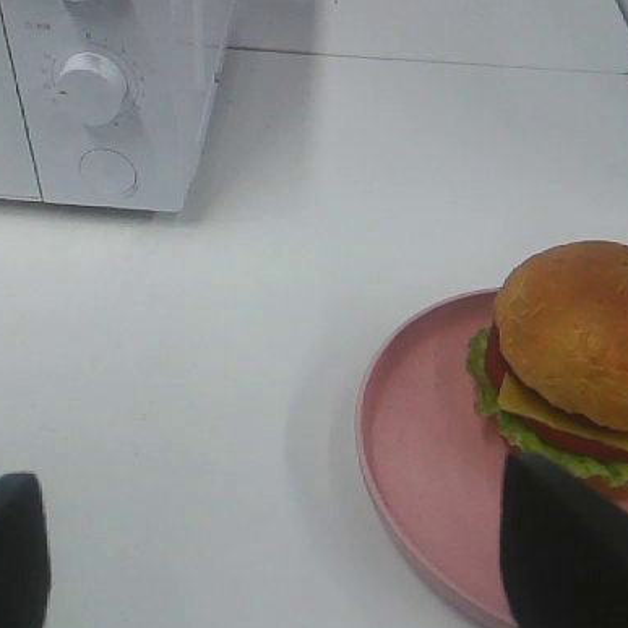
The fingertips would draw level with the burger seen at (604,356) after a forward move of 23 cm.
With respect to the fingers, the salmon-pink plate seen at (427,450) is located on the right.
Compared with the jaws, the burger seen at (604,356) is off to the right.
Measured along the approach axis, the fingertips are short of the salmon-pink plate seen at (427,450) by 27 cm.
